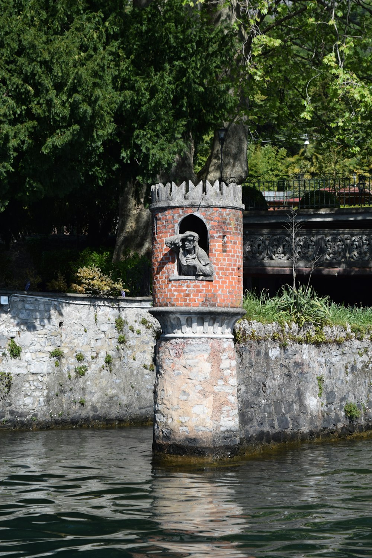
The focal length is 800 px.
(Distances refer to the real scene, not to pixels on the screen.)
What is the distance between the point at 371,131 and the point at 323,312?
1147 centimetres

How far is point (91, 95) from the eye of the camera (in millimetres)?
16953

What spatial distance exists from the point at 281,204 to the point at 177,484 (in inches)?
848

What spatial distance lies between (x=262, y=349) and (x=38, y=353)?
635 cm

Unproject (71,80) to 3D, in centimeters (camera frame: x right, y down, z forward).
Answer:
(-238, -410, 1655)

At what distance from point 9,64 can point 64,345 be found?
683 centimetres

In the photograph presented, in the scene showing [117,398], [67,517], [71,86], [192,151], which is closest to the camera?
[67,517]

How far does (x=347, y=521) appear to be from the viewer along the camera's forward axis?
9789 millimetres

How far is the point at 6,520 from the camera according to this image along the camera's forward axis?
9.80m

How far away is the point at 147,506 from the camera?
10555mm

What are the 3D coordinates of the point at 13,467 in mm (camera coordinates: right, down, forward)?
(-2924, 3203, 13578)

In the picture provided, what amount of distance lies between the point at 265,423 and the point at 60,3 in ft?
33.9

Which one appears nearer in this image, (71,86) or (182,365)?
(182,365)

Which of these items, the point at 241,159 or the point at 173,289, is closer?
the point at 173,289

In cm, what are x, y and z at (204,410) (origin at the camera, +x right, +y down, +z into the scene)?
(32, 226, 1369)

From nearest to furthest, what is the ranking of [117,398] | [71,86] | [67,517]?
[67,517] < [71,86] < [117,398]

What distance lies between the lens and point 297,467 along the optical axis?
1377cm

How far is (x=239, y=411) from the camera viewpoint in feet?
48.2

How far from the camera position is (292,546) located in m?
8.65

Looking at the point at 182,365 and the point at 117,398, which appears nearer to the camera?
the point at 182,365

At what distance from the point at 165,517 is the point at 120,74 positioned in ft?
41.3

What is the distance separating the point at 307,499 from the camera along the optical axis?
11156 mm

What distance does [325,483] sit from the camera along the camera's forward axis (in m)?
12.3
